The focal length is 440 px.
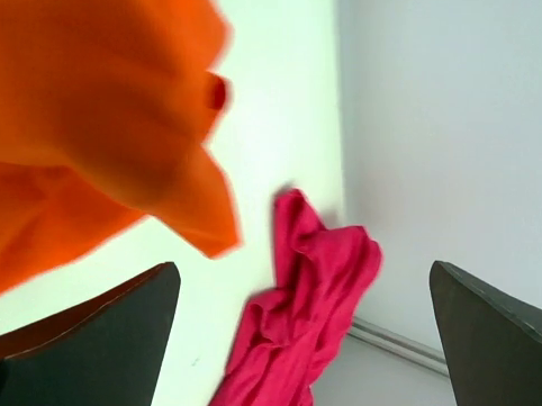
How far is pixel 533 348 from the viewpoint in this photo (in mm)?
78

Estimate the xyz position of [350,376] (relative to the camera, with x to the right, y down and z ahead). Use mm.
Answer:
(133, 291, 716)

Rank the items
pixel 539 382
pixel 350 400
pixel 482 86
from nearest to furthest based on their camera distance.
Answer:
1. pixel 539 382
2. pixel 482 86
3. pixel 350 400

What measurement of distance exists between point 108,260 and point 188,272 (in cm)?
7.9

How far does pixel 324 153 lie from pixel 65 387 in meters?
0.434

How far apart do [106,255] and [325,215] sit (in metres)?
0.307

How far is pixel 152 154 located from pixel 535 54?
1.225ft

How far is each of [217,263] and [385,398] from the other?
45.7cm

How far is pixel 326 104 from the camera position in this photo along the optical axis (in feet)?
1.547

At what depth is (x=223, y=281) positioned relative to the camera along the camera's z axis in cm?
39.1

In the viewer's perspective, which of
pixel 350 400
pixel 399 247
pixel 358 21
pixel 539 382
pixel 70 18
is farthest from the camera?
pixel 350 400

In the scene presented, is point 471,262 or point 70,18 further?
point 471,262

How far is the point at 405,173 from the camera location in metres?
0.526

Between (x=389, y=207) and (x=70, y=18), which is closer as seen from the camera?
(x=70, y=18)

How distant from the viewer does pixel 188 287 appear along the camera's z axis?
1.159 feet

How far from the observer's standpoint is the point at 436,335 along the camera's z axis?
2.208 feet

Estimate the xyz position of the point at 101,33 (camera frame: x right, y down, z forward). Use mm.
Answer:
(-48, -48, 130)

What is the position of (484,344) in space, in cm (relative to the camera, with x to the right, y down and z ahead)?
(5.2, 3.4, 10.1)

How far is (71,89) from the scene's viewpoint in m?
0.137

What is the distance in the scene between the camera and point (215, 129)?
13.24 inches

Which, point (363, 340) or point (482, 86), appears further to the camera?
point (363, 340)

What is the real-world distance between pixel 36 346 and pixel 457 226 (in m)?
0.522

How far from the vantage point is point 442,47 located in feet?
1.370
